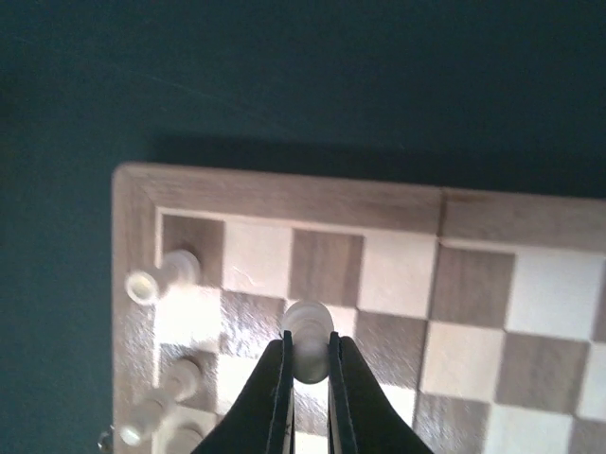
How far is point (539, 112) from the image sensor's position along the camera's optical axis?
0.151m

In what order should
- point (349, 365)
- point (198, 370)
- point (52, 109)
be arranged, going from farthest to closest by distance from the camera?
point (52, 109) → point (198, 370) → point (349, 365)

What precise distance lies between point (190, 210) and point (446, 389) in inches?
5.11

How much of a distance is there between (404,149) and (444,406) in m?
0.109

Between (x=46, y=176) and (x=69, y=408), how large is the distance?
13.8 centimetres

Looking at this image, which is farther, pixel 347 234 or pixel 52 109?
pixel 52 109

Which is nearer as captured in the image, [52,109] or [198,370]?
[198,370]

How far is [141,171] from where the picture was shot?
16.4 centimetres

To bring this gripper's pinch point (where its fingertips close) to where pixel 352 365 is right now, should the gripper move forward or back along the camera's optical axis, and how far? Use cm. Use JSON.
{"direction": "back", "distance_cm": 2.3}

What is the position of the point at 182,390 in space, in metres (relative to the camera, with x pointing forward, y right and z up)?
(0.160, -0.051, -0.071)

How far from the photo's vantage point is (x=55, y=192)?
20.4 cm

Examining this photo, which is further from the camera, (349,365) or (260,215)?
(260,215)

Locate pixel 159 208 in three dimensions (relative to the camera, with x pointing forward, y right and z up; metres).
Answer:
(0.165, -0.062, 0.009)

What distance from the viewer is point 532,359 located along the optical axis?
14.1 cm

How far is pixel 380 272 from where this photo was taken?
0.148 meters

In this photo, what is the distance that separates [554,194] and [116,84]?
212 millimetres

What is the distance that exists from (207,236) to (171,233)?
1.7 centimetres

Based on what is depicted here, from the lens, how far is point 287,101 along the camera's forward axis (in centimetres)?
17.2

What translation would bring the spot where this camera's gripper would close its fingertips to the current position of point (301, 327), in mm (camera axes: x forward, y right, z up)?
(4, -2, 7)

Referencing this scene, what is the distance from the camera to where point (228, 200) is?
0.515 feet

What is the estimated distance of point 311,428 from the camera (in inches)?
6.42

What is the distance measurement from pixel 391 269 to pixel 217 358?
88 millimetres

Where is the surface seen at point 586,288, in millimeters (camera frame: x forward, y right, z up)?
(134, 105, -22)

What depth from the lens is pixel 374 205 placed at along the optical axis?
145mm

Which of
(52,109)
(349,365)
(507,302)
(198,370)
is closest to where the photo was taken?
(349,365)

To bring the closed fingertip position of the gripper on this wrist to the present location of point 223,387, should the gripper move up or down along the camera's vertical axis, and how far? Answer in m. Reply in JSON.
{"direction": "down", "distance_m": 0.040}

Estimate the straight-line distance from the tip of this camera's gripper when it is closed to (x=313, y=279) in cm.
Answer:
6.0
